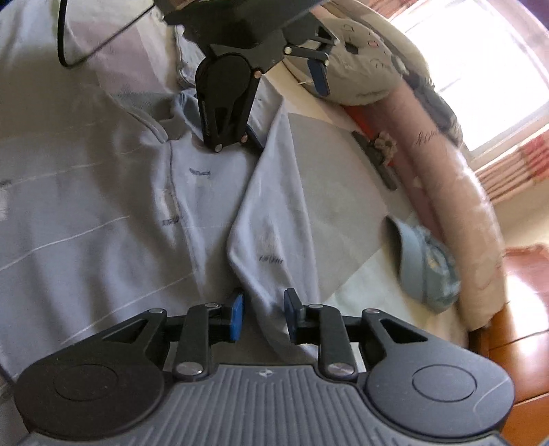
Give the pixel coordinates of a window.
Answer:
[508,69]

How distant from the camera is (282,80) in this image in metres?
0.42

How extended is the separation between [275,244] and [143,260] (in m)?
0.09

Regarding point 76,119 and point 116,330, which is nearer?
point 116,330

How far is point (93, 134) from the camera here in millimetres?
135

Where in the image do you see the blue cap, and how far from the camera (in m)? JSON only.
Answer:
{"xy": [425, 264], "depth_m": 0.381}

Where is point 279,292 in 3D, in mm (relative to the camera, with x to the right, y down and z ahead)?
(8, 36, 159)

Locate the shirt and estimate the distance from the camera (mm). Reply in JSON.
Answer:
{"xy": [103, 206], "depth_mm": 128}

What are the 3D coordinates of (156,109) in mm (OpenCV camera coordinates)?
(-98, -112, 191)

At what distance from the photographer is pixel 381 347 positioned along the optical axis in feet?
0.22

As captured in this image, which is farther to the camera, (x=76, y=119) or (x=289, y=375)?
(x=76, y=119)

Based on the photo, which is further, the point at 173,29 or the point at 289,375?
the point at 173,29

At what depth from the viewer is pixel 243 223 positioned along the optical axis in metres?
0.18

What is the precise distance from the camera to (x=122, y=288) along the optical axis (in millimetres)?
119

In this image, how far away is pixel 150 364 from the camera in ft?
0.18

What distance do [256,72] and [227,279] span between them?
0.544ft

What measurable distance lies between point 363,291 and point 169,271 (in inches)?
8.58

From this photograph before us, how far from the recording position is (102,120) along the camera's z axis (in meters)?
0.14

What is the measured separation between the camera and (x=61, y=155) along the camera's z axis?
0.389 ft

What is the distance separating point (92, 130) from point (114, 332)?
0.14 m
